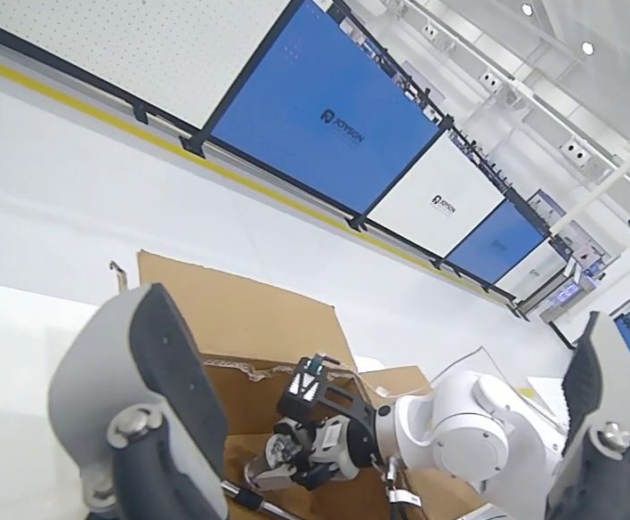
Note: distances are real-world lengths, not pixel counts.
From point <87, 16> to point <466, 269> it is 3.81 metres.
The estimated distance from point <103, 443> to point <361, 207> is 3.38 metres.
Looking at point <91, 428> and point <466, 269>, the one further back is point <466, 269>.
